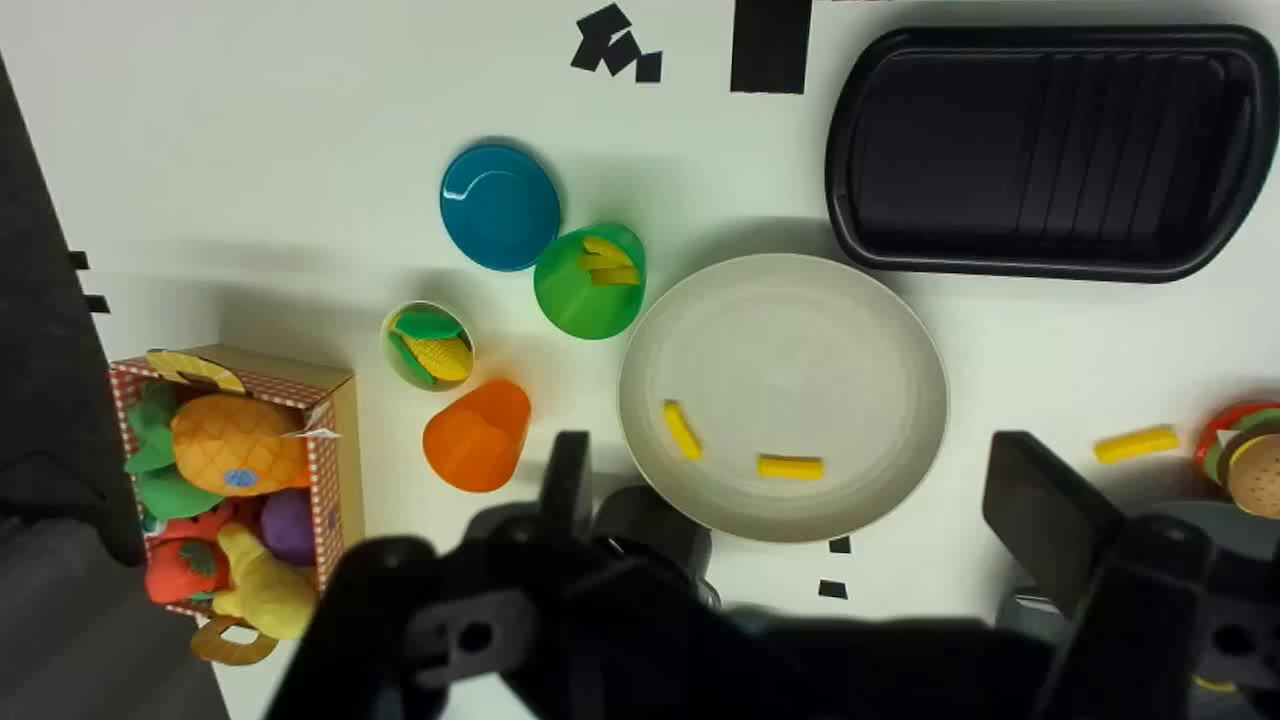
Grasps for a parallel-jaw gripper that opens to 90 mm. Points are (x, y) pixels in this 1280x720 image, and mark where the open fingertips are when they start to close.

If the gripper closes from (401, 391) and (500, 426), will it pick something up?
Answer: No

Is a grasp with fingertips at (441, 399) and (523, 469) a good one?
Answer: Yes

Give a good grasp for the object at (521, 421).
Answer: [[439, 400], [526, 465]]

